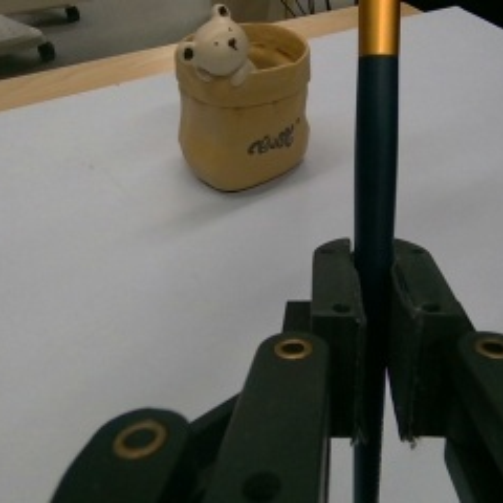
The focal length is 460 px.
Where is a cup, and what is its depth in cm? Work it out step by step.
Location: (242, 116)
Opposite edges: (181, 98), (307, 98)
Size in pixels = 307 - 181 = 126 px
Real size ~ 7.3 cm
Distance from the camera = focal length * real size / size in pixels = 460 * 7.3 / 126 = 26.7 cm
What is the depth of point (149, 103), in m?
0.356
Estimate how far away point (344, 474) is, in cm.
18.0
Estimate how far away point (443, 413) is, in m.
0.072
